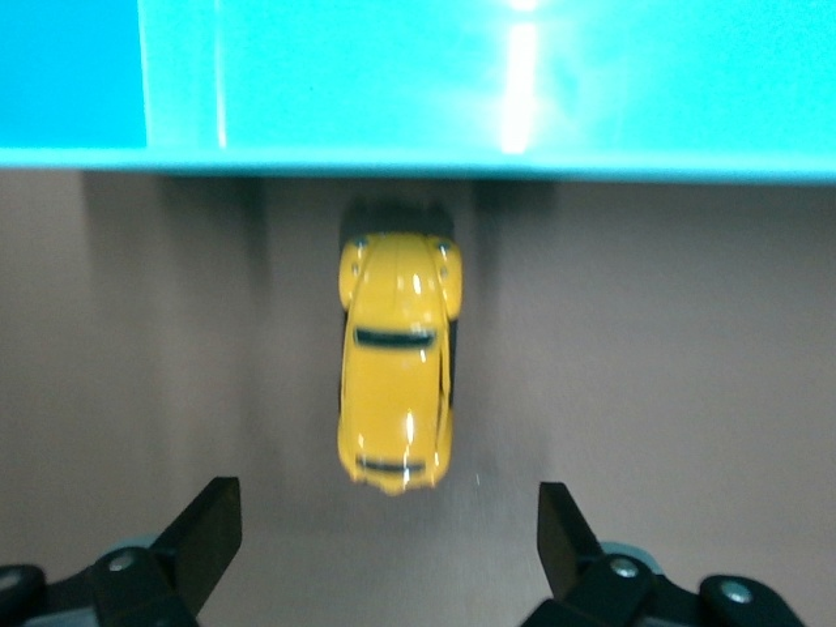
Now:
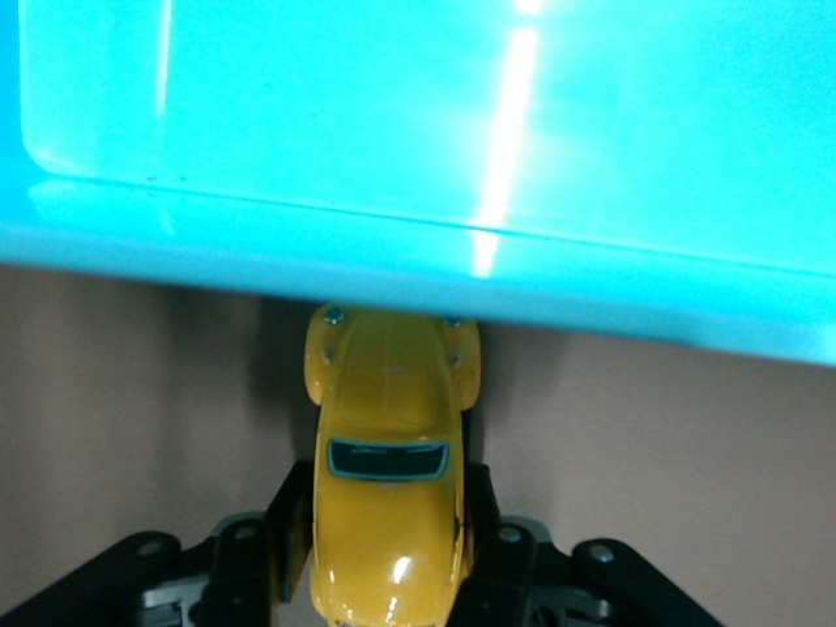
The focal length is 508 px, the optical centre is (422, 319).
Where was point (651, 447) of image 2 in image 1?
[625, 330]
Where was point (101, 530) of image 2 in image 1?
[222, 433]
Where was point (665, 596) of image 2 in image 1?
on the gripper
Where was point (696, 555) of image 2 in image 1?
[674, 415]
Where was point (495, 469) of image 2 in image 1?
[507, 359]
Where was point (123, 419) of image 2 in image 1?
[231, 347]
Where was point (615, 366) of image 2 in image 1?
[589, 270]
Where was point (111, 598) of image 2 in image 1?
on the gripper
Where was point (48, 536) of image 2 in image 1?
[186, 439]
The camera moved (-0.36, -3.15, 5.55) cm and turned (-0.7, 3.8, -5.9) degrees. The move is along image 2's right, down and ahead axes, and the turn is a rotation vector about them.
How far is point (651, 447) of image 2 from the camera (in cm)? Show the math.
In image 1: (625, 330)
Lens distortion: small
Without the rotation = (625, 330) rotated by (0.7, -3.8, 5.9) degrees = (585, 342)
Shift in y = 342 - 447 = -105 px
Pixels from centre = 342 - 319 = 23 px
Depth = (focal length * move down - pixels from centre * move ahead) / shift = (508 * (-3.15) - 23 * 5.55) / (-105) = (-1600.2 - 127.65) / (-105) = -1727.85 / (-105) = 16.5 cm
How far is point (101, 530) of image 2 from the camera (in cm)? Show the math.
In image 1: (222, 433)
Lens distortion: small
Without the rotation = (222, 433) rotated by (0.7, -3.8, 5.9) degrees = (172, 406)
Shift in y = 406 - 530 = -124 px
Pixels from centre = 406 - 319 = 87 px
Depth = (focal length * move down - pixels from centre * move ahead) / shift = (508 * (-3.15) - 87 * 5.55) / (-124) = (-1600.2 - 482.85) / (-124) = -2083.05 / (-124) = 16.8 cm
